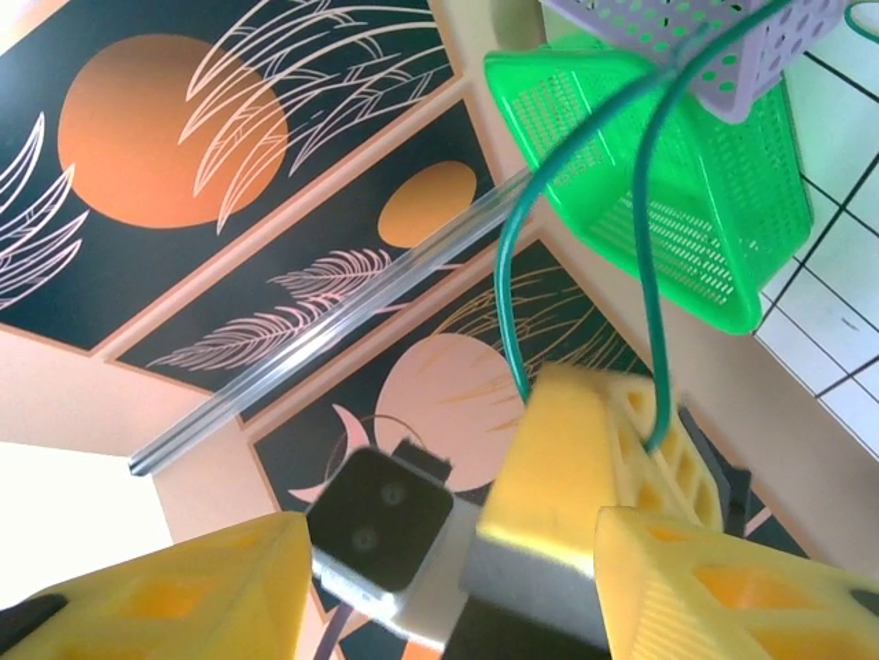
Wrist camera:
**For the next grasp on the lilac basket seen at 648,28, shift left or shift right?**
right

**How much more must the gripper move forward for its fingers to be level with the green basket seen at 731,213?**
approximately 30 cm

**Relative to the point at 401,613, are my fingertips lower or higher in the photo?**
higher

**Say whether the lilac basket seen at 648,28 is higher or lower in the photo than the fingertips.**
higher

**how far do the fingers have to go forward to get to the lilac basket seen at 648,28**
approximately 36 cm

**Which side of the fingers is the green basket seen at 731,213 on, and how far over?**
right 20 cm

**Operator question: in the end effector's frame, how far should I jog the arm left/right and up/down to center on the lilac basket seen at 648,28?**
right 14 cm, up 10 cm

